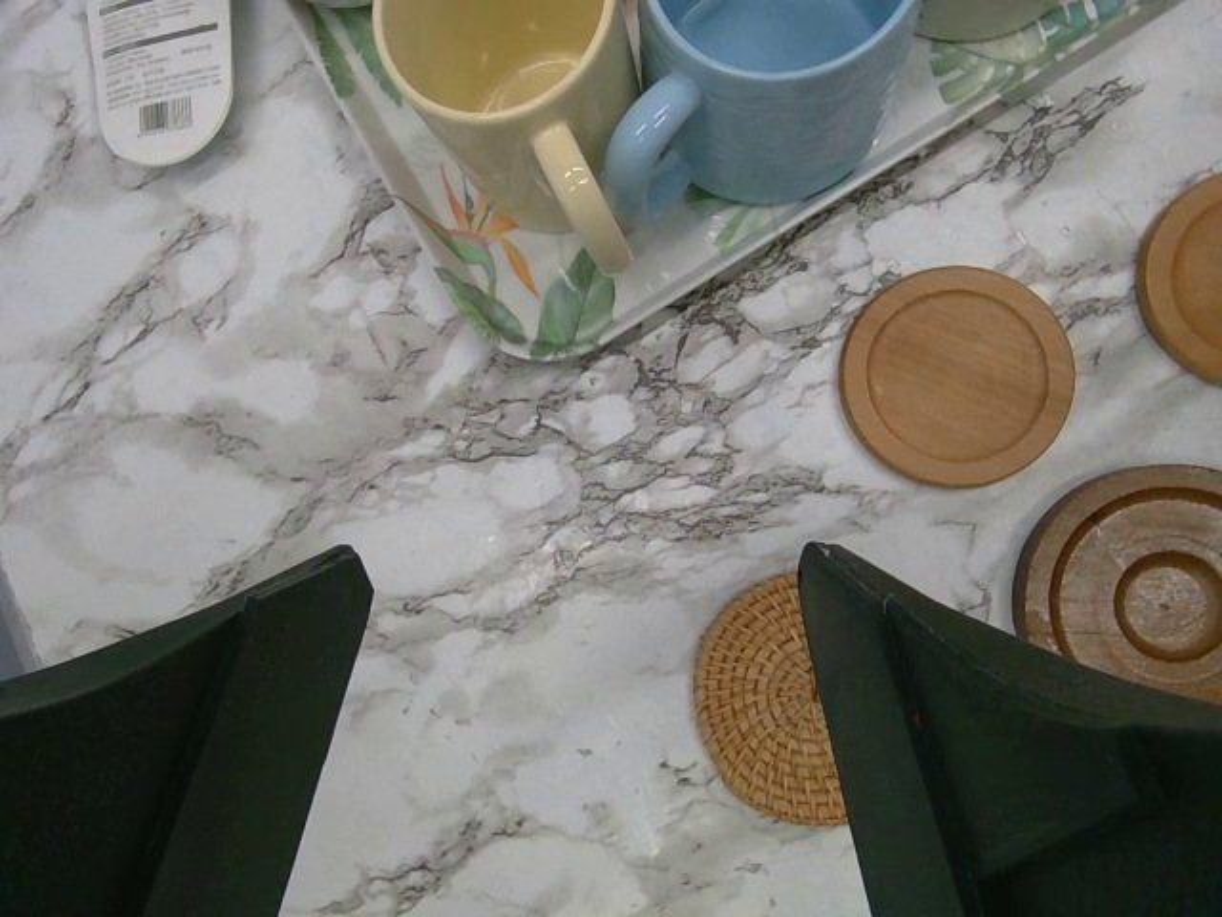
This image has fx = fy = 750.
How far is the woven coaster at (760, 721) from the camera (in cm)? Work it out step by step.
True size: about 8.8 cm
Edges: (737, 598), (782, 819)
Size in pixels = sqrt((782 - 737)^2 + (819 - 598)^2) = 226 px
Depth = focal length * true size / size in pixels = 750 * 8.8 / 226 = 29.2 cm
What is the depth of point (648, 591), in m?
0.313
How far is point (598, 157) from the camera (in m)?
0.270
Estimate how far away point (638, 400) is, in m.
0.320
